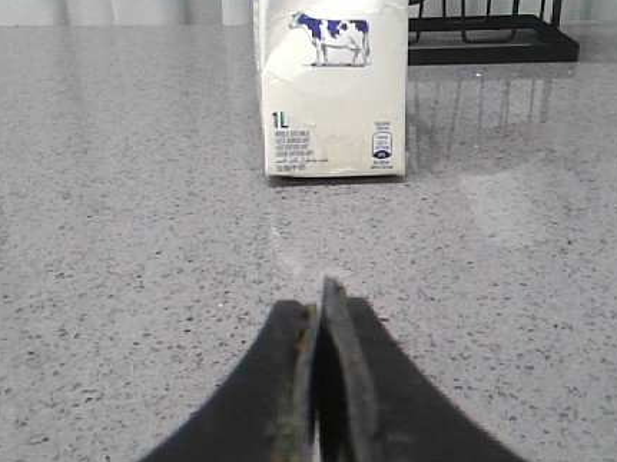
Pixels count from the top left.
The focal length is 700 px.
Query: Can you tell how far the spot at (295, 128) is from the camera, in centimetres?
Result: 35.2 cm
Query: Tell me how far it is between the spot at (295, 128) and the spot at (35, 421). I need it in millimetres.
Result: 187 mm
